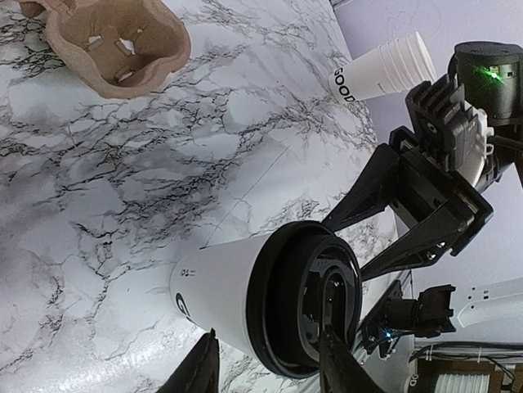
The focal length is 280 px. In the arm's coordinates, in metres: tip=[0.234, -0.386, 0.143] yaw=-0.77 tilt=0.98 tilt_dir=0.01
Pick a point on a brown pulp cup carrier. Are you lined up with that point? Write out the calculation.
Brown pulp cup carrier: at (122, 45)
Where the gripper would land if it went straight down: (140, 299)
Gap right in the picture ≈ -0.043 m
Gap up in the picture ≈ 0.209 m
Picture right, in the arm's axes = (cos(yaw), sin(yaw)) = (cos(-0.77), sin(-0.77)) = (0.718, -0.696)
Picture up, in the arm's axes = (-sin(yaw), cos(yaw)) = (0.696, 0.718)
Move = gap right × picture right + gap up × picture up = -0.043 × (0.718, -0.696) + 0.209 × (0.696, 0.718) = (0.115, 0.180) m
Target = tip + move = (0.234, -0.386) + (0.115, 0.180) = (0.349, -0.206) m
Length of the move = √(0.115² + 0.180²) = 0.214 m
Lined up (within 0.02 m)? 0.214 ≥ 0.02, so no
